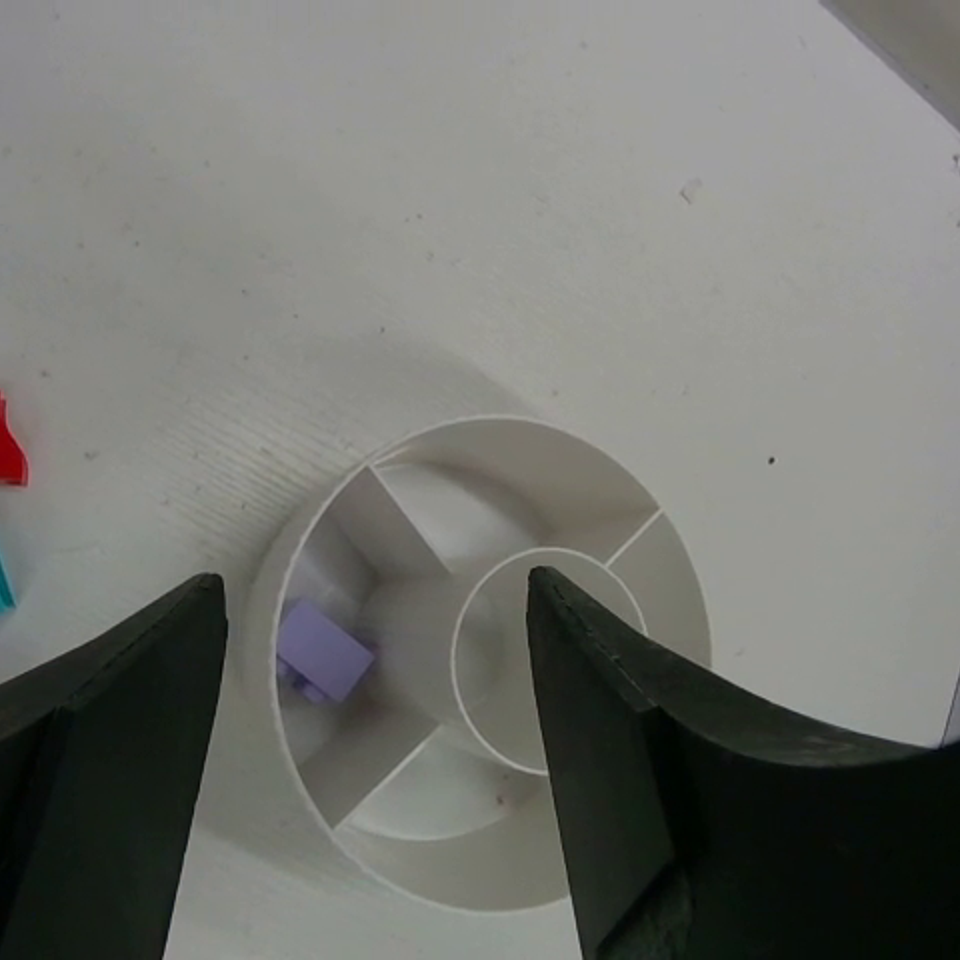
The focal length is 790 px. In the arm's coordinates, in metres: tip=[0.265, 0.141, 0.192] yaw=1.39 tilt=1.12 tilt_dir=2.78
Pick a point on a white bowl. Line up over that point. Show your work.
White bowl: pixel (429, 799)
Where the gripper would land: (295, 610)
Error right in the image ≈ 0.070 m
Error up in the image ≈ -0.065 m
Image right, in the arm's axes = (cos(yaw), sin(yaw)) = (cos(1.39), sin(1.39)) = (0.180, 0.984)
Image up, in the arm's axes = (-sin(yaw), cos(yaw)) = (-0.984, 0.180)
Move = error right × image right + error up × image up = 0.070 × (0.180, 0.984) + (-0.065) × (-0.984, 0.180) = (0.077, 0.057) m
Goal = tip + move = (0.265, 0.141) + (0.077, 0.057) = (0.342, 0.198) m
Distance to move = √(0.077² + 0.057²) = 0.096 m
Already lined up (within 0.02 m)? 0.096 ≥ 0.02, so no
